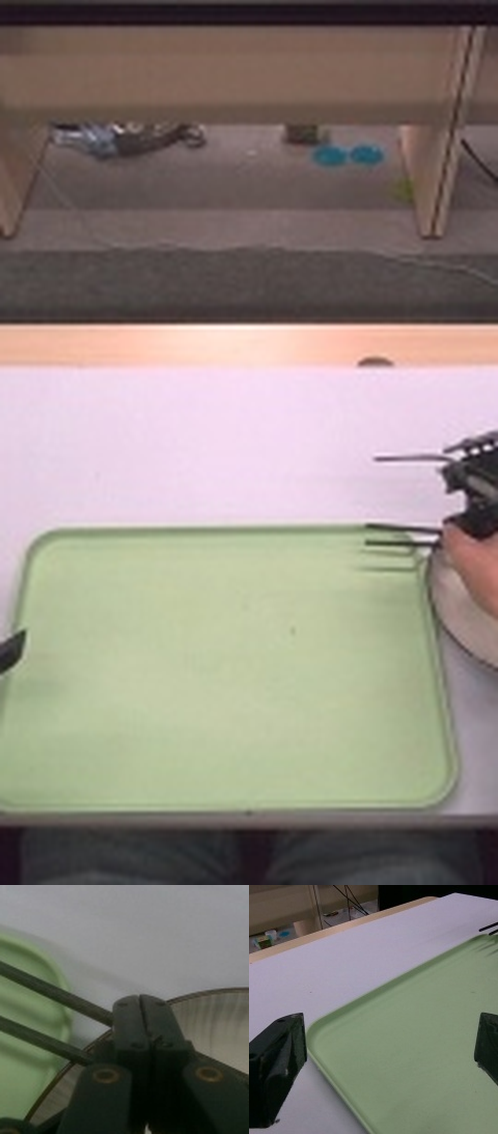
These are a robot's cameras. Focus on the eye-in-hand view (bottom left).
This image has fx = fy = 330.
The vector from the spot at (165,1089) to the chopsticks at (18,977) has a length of 0.089 m.
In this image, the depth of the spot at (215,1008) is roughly 0.126 m.
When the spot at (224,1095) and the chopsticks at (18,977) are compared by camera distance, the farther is the chopsticks at (18,977).
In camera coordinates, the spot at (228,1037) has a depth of 0.135 m.
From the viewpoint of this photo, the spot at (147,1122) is 0.080 m away.
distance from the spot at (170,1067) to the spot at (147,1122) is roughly 0.016 m
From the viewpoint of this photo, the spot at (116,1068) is 0.073 m away.
